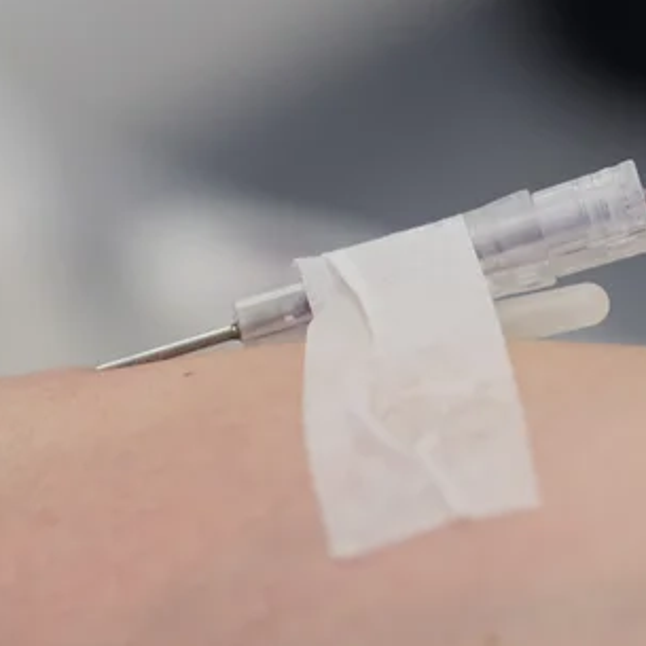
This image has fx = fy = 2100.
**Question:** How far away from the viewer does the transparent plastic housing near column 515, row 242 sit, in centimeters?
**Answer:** 22cm

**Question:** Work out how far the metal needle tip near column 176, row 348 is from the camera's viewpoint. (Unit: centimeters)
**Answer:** 23cm

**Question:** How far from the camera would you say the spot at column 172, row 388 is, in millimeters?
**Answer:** 226mm

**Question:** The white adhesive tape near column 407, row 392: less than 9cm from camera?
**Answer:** No

